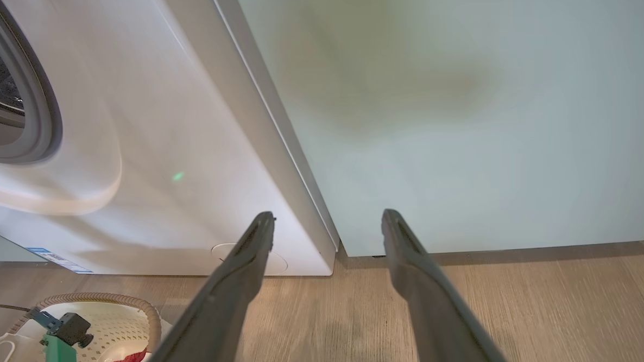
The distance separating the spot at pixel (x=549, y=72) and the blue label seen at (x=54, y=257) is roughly 829 millimetres.
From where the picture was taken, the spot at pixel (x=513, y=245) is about 303 millimetres away.
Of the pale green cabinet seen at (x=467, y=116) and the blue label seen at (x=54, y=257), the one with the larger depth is the blue label.
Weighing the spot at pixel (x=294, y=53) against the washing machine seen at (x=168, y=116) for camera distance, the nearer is the spot at pixel (x=294, y=53).
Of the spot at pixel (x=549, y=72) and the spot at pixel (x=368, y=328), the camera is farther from the spot at pixel (x=368, y=328).
